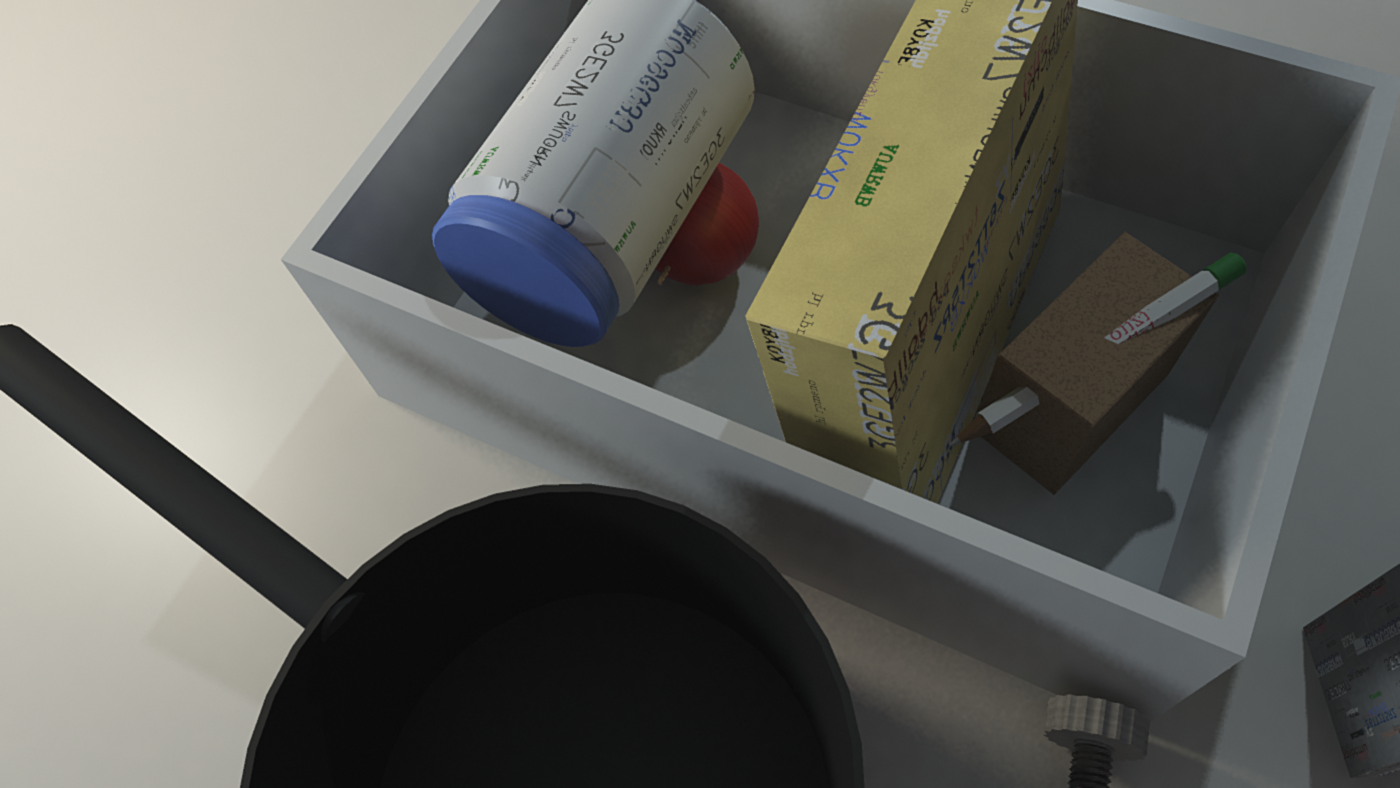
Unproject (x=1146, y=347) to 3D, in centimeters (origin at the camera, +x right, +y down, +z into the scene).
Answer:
(18.2, -1.9, 44.8)

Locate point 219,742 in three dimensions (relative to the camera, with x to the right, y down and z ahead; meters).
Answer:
(-0.208, 0.151, 0.475)

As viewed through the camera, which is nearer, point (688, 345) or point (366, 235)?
point (366, 235)

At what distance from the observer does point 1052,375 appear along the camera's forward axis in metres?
0.445

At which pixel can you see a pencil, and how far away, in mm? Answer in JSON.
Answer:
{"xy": [1120, 334], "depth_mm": 450}

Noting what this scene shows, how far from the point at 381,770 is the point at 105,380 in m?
0.262

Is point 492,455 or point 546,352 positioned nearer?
point 546,352

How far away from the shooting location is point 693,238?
0.514 m

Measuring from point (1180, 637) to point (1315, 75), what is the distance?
0.825ft

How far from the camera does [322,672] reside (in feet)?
1.285

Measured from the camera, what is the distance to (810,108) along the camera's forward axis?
611 millimetres

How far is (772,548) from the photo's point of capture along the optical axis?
18.42 inches

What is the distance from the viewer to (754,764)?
1.481 feet

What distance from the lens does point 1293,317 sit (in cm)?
42.5

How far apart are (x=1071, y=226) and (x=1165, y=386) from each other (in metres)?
0.098

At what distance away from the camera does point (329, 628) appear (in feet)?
1.250

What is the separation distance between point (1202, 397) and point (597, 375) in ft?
0.962
